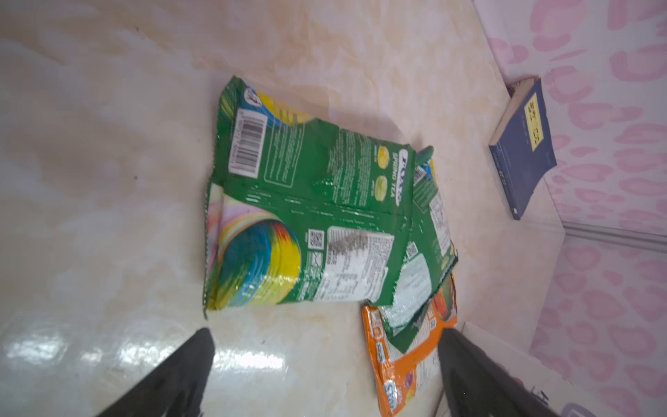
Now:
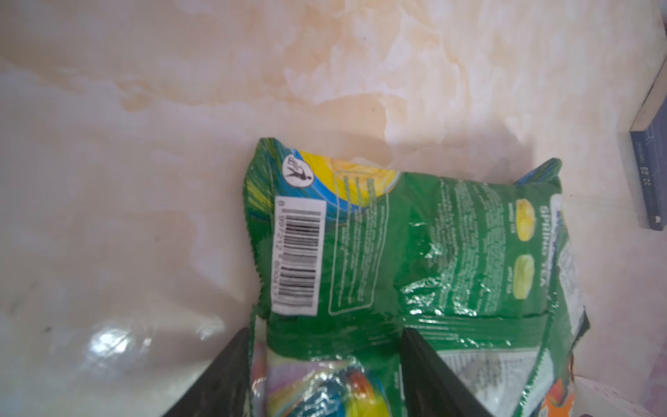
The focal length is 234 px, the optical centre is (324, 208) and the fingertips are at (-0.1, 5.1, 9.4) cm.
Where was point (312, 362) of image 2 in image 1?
[253, 206]
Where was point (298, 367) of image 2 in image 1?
[244, 207]
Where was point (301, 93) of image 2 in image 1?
[283, 78]
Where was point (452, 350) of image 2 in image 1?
[340, 227]
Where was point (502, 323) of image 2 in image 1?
[369, 214]
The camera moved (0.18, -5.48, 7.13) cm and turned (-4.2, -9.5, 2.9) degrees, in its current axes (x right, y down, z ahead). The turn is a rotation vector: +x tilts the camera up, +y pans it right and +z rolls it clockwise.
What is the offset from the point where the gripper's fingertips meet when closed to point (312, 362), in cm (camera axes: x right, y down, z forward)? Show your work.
Match in image 1: (253, 206)
Lens distortion: small
With the camera's turn undone = (253, 206) rotated by (4.2, 9.5, -2.9) degrees = (293, 192)
Parallax in y = 192 - 362 = -170 px
Pixels from centre = 192 - 208 = -16 px
Depth = (focal length * move down - pixels from centre * move ahead) / parallax = (234 * (-5.48) - (-16) * 7.13) / (-170) = (-1282.32 - (-114.08)) / (-170) = -1168.24 / (-170) = 6.9 cm
Right of the camera: about -0.4 cm
Down from the camera: about 4.3 cm
Offset = (right, down, depth) - fingertips = (-0.4, 4.3, 6.9) - (-0.1, 5.1, 9.4) = (-0.3, -0.8, -2.5) cm
Between the fingers? no
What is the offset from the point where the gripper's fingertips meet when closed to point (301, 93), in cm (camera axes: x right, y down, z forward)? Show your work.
Match in image 1: (283, 78)
Lens distortion: small, but non-square pixels can throw off triangulation
Estimated depth: about 8.7 cm
Right of the camera: about -0.9 cm
Down from the camera: about -4.0 cm
Offset = (right, down, depth) - fingertips = (-0.9, -4.0, 8.7) - (-0.1, 5.1, 9.4) = (-0.8, -9.1, -0.7) cm
Between the fingers? no
